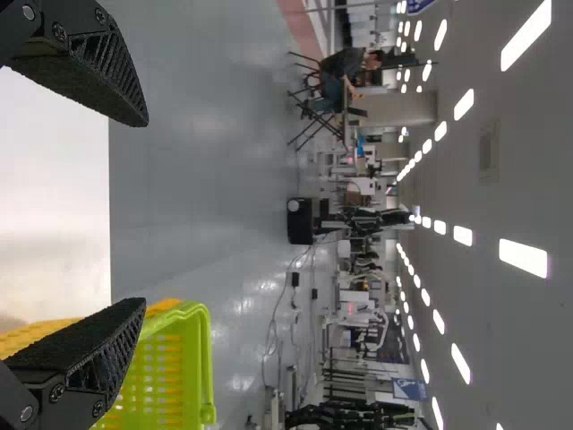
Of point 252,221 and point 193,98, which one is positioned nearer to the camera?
point 193,98

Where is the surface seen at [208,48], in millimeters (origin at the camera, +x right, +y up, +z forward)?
(-530, 1112, 2390)

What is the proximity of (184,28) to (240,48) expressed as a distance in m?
0.897

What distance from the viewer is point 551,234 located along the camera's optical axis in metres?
3.273

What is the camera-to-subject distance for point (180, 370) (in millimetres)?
397

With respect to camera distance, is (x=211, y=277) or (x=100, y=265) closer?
(x=100, y=265)

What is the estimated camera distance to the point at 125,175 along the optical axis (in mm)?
1599

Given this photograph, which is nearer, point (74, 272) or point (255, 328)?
point (74, 272)

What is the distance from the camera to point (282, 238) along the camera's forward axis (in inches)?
166.17

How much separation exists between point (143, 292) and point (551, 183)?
361.9cm

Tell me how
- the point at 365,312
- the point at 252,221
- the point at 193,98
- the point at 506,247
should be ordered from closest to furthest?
the point at 193,98 → the point at 252,221 → the point at 506,247 → the point at 365,312

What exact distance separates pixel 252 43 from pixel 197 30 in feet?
3.507

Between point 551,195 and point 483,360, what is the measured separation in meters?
2.864

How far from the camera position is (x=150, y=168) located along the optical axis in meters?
1.781

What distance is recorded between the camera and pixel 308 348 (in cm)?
580.3

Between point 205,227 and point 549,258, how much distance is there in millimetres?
3199

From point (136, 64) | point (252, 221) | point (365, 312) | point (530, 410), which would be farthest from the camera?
point (365, 312)

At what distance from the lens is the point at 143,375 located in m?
0.402

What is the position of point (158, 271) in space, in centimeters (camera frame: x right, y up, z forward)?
(-66.6, -31.7, 184.2)

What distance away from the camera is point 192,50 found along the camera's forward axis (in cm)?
217.7

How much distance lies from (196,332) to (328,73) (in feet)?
14.558

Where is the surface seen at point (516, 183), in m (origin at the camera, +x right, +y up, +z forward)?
(2.671, 0.329, 4.042)

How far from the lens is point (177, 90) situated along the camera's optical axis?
2.024 meters
